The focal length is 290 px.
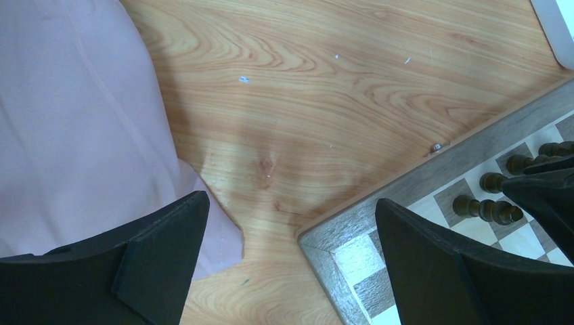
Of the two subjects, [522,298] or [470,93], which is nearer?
[522,298]

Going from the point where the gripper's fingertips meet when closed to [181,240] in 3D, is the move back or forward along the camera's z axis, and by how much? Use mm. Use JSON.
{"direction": "back", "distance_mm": 33}

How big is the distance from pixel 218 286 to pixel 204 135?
129 millimetres

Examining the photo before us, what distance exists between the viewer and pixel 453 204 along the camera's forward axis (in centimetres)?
23.5

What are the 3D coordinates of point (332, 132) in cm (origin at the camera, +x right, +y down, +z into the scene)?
(3.5, -2.9, 25.4)

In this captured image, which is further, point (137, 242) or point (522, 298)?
point (137, 242)

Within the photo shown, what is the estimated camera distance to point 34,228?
0.164 m

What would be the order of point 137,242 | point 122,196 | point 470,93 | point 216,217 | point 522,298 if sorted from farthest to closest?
point 470,93 > point 216,217 > point 122,196 > point 137,242 > point 522,298

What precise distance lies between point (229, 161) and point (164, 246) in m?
0.150

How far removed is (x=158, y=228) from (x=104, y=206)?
111 millimetres

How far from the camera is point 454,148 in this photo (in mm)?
237

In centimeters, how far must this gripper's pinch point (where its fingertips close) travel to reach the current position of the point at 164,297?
7.1

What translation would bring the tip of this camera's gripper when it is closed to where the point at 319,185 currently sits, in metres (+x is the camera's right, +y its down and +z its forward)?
(0.025, -0.001, 0.104)

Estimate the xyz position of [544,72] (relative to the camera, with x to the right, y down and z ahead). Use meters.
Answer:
(0.235, -0.086, 0.269)

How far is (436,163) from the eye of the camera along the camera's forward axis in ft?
0.772

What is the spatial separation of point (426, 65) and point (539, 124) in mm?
105

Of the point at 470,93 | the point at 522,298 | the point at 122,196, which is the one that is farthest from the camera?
the point at 470,93

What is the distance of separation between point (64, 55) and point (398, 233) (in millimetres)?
224

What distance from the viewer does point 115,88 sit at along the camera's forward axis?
0.645 ft

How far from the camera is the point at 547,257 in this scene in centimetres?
23.9

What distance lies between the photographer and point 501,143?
239mm

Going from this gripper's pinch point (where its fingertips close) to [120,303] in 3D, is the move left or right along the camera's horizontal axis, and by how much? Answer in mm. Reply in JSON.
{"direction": "left", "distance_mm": 45}

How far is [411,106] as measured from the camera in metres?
0.260

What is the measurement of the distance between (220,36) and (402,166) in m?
0.194

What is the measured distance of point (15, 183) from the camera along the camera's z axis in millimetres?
171

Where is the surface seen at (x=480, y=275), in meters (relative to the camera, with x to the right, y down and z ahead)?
(0.042, 0.025, 0.065)

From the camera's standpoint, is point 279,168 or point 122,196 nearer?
point 122,196
